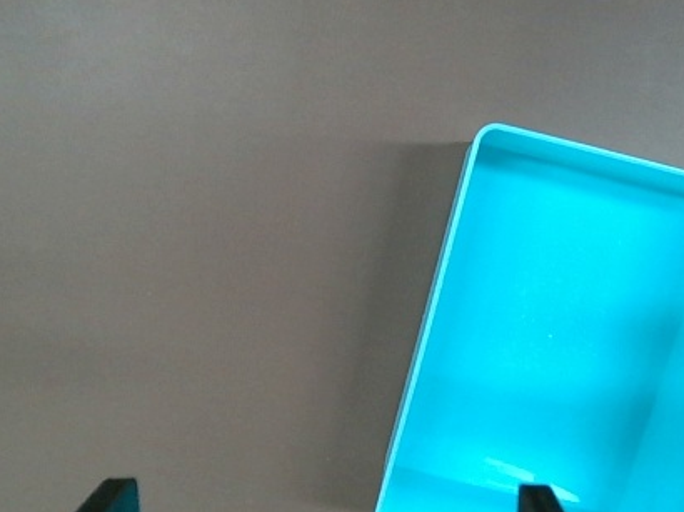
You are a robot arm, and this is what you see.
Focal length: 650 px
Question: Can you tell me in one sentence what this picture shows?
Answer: A bright turquoise container with a rounded corner sits on a plain grayish-brown surface, with two dark gripper tips poking in at the bottom edge.

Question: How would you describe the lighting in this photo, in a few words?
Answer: Somewhat dim, with soft shadows

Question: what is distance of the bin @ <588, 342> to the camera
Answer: 556 mm.

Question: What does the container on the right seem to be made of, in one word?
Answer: Plastic

